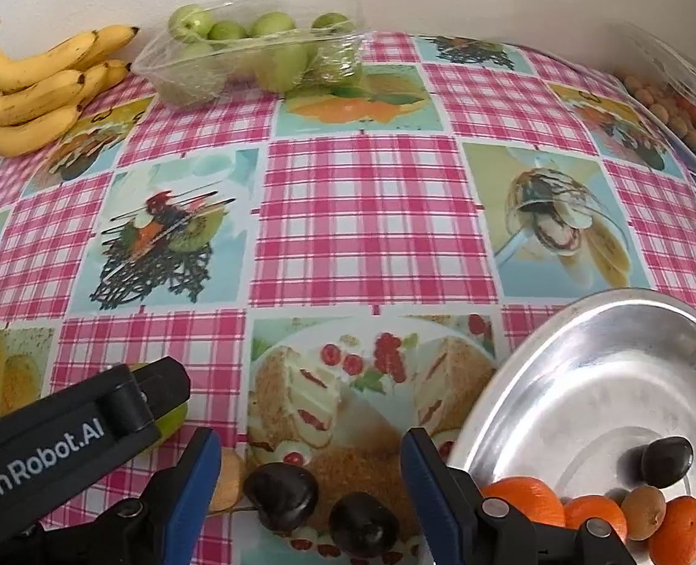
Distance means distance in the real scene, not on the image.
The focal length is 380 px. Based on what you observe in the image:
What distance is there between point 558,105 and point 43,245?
0.436m

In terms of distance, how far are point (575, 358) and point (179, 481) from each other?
16.5cm

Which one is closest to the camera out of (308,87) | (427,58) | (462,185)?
(462,185)

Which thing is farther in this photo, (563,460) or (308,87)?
(308,87)

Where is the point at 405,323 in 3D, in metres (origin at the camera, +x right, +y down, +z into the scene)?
(0.027, 0.019, 0.173)

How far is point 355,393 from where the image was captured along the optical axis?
6.17 inches

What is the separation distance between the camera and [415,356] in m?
0.164

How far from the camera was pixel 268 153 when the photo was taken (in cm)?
23.5

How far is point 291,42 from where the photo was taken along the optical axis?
22.6 centimetres

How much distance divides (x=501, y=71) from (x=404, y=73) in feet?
0.328

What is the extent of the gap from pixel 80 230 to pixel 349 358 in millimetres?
209

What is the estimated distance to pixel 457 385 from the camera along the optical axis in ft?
0.517

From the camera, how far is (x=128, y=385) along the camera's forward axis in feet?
0.222

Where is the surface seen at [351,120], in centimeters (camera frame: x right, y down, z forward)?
(0.4, -11.5, 24.7)

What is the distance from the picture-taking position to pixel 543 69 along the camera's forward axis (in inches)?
12.11

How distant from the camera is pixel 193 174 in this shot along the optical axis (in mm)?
230

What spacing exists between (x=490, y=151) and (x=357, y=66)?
4.69 inches

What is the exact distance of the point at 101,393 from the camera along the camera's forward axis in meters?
0.062

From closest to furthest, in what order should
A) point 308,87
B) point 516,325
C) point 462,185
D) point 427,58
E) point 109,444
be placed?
point 109,444 < point 516,325 < point 462,185 < point 308,87 < point 427,58

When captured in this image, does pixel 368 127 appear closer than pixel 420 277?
No

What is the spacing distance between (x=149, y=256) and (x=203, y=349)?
75 millimetres

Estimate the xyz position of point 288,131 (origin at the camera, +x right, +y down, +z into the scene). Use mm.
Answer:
(-38, -106, 245)

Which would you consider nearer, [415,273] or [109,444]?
[109,444]
